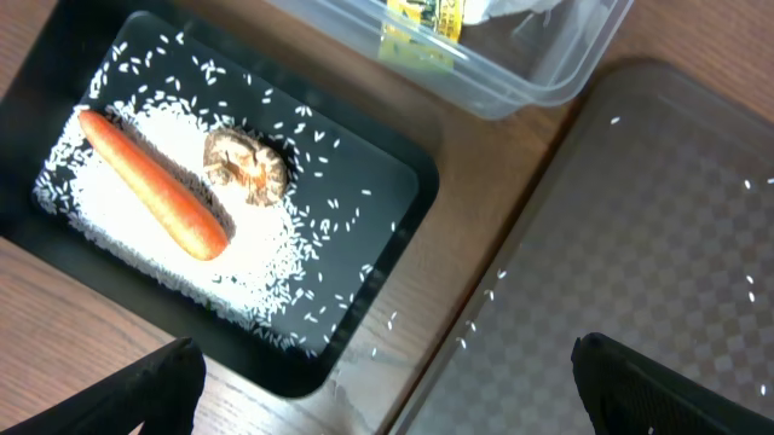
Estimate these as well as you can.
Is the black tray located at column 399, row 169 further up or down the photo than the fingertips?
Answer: up
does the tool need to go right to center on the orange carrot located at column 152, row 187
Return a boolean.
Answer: false
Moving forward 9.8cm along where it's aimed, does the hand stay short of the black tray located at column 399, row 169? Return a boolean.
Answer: true
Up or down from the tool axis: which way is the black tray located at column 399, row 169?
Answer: down
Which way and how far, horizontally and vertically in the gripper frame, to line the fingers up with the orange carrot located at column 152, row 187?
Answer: left by 15.9cm; down by 2.5cm
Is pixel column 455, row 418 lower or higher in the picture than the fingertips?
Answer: lower
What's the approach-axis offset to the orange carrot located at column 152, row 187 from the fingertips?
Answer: ~17.3cm
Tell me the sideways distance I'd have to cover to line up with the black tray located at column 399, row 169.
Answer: right by 0.7cm
